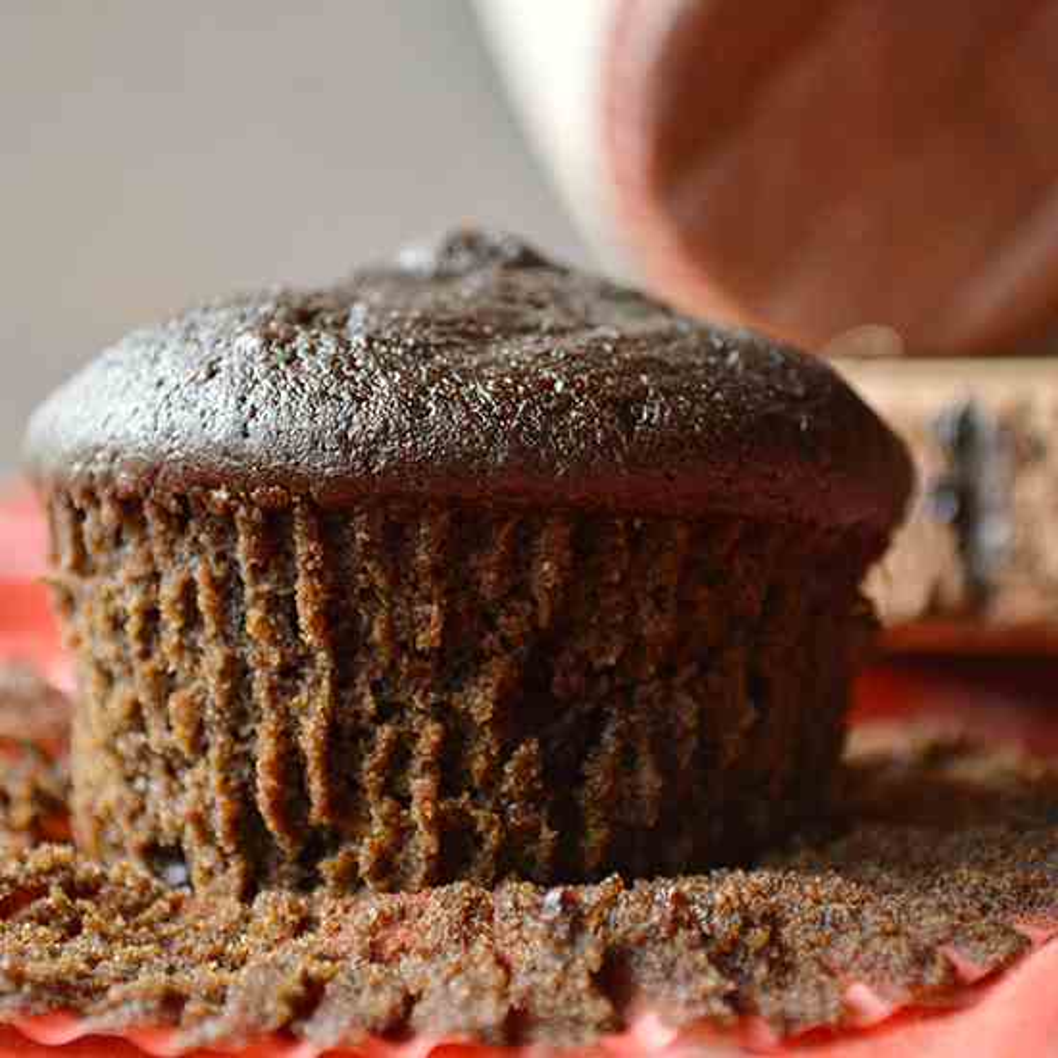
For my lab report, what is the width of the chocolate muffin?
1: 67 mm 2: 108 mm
1: 67 mm
